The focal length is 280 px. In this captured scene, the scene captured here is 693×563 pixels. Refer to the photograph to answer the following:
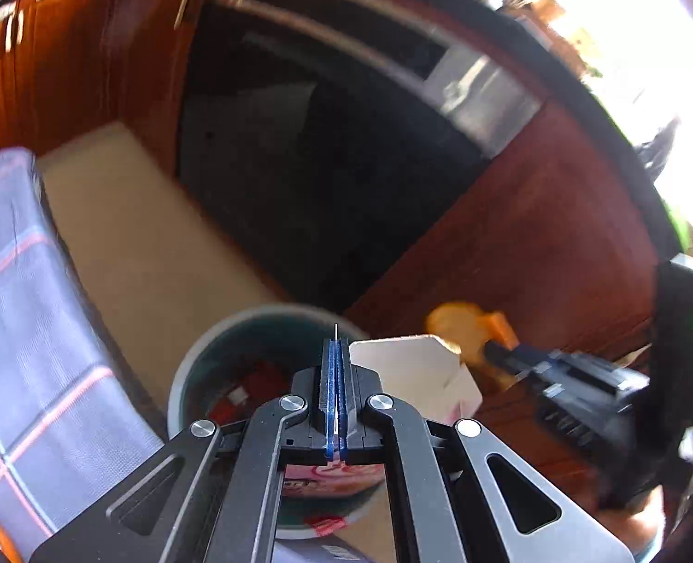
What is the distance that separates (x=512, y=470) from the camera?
5.0 centimetres

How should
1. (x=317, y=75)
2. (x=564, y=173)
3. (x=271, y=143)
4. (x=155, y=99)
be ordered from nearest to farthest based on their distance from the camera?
(x=564, y=173) < (x=317, y=75) < (x=271, y=143) < (x=155, y=99)

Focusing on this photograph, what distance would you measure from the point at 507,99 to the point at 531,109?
0.094ft

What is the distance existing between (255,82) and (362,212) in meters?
0.282

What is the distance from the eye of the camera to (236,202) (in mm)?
559

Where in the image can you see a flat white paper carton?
(414, 369)

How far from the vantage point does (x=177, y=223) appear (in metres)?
0.680

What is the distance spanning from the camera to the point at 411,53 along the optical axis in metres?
0.241

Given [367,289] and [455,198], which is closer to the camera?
[455,198]

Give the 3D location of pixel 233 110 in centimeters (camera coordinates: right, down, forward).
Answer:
(-19.9, -30.8, 41.6)

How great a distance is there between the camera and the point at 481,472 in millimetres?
50

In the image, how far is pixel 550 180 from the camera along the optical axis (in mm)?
240

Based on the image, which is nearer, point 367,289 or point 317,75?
point 317,75

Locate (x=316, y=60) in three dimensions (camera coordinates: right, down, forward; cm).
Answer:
(-3.6, -29.6, 29.7)

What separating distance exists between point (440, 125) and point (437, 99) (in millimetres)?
31

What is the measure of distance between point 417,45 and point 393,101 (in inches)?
3.18

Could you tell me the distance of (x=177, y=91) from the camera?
45.6 cm

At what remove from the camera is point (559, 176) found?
0.232 meters
